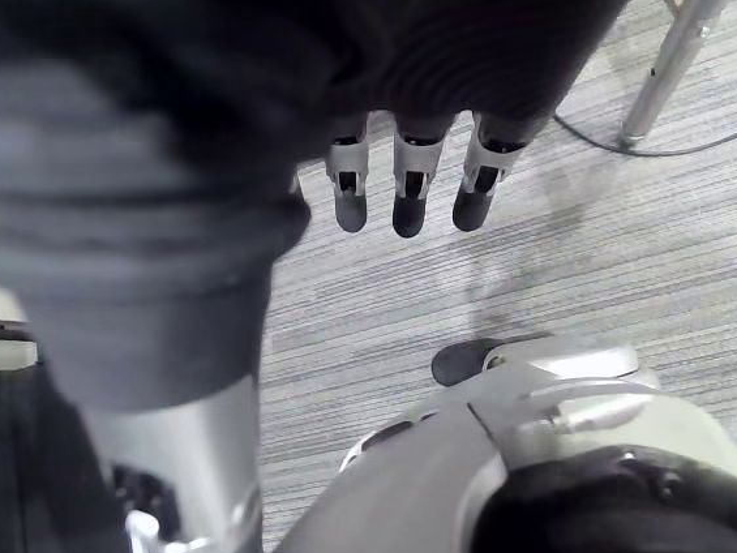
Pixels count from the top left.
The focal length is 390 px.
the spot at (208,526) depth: 0.066 meters
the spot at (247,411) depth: 0.067 meters
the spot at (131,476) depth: 0.061 meters
